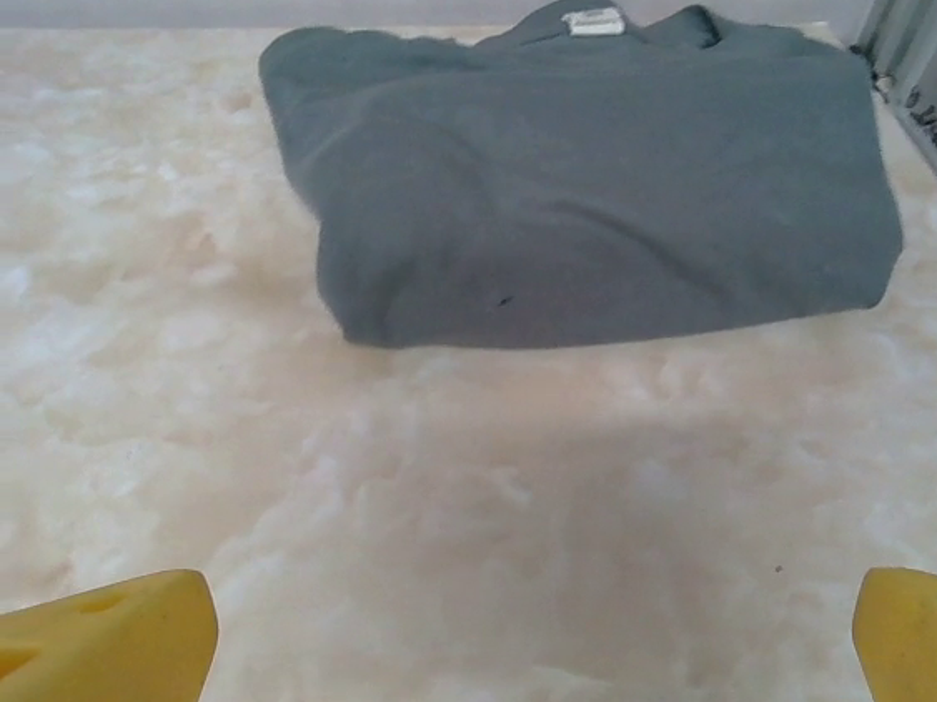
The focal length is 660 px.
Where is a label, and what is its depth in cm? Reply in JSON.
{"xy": [601, 20], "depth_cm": 30.7}
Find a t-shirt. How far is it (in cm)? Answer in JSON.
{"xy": [586, 178], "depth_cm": 25.3}
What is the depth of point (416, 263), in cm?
22.6
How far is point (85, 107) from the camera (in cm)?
34.7
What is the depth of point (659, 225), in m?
0.251
